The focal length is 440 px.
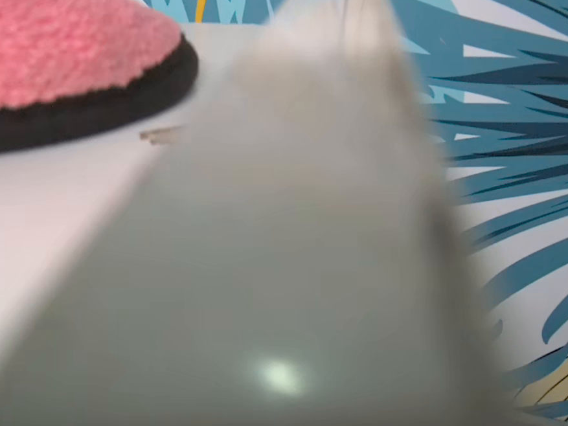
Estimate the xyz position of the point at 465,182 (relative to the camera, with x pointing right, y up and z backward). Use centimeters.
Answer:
(14.7, 2.0, -41.2)

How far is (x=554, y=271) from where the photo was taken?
1.434 feet

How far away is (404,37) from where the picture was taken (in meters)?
0.372

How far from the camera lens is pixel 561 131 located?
389 millimetres

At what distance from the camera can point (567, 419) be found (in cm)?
50.5

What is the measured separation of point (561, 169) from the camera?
40.0cm

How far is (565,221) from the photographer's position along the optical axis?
1.368 feet

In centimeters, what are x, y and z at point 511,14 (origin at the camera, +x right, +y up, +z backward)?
(15.2, 12.5, -36.0)

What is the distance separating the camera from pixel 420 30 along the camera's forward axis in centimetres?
36.9

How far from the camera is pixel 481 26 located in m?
0.365

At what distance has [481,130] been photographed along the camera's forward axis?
39.4 cm
